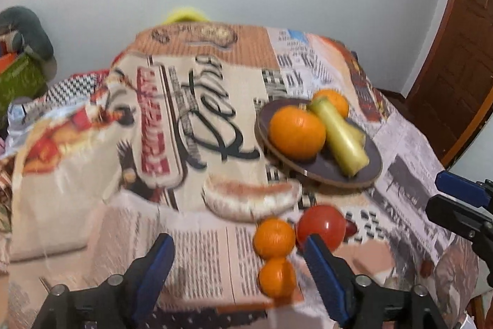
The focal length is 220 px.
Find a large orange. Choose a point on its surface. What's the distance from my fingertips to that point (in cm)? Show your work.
Where the fingertips would meet: at (240, 236), depth ≈ 13.1 cm
Large orange: at (297, 133), depth ≈ 22.4 cm
Ahead = object depth - fingertip depth = 22.4 - 13.1 = 9.3 cm
Right of the fingertips ≈ 6.1 cm
Down from the fingertips ≈ -8.5 cm
Total distance = sqrt(ahead^2 + right^2 + down^2) = sqrt(9.3^2 + 6.1^2 + (-8.5)^2) = 14.0 cm
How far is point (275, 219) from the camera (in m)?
0.188
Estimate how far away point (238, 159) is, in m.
0.255
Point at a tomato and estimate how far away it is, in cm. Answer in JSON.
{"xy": [324, 220], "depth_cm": 17.8}
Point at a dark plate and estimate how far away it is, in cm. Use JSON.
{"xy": [323, 169], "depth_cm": 25.6}
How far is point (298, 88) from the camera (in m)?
0.387
